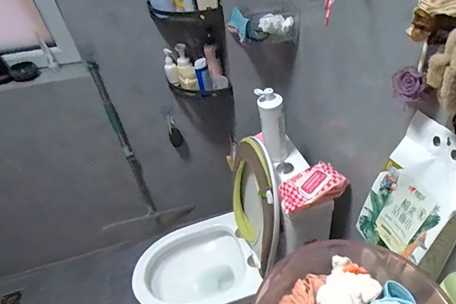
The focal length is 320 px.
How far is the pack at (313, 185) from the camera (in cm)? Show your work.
Opposite edges: (281, 208), (345, 176)
Physical size ≈ 20.6 cm
Size in the image = √((345 − 281)² + (208 − 176)²) = 72 px
Depth = focal length × physical size / size in the image = 320 × 20.6 / 72 = 91.6 cm
